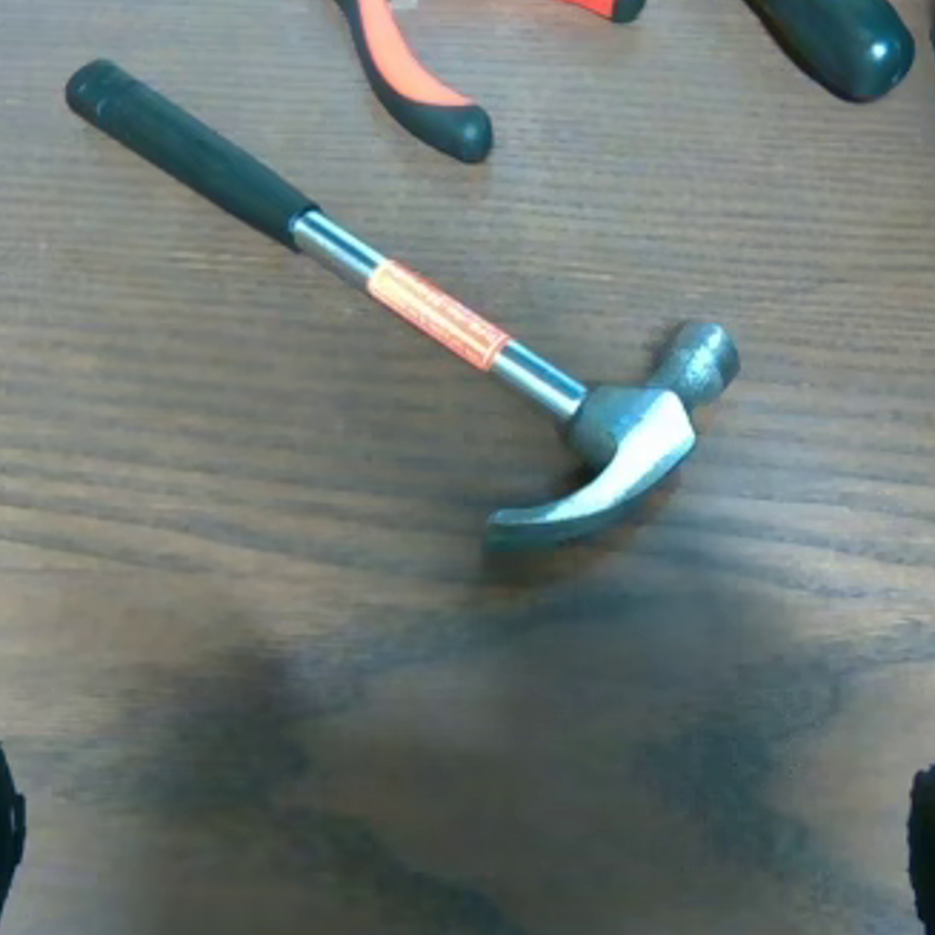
**Question:** Is the handle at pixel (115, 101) lost if only the left half of the frame is kept?
**Answer:** No

**Question:** A hand reaching in from which edge of the photo is less likely to knock the handle, right or left?
**Answer:** Right

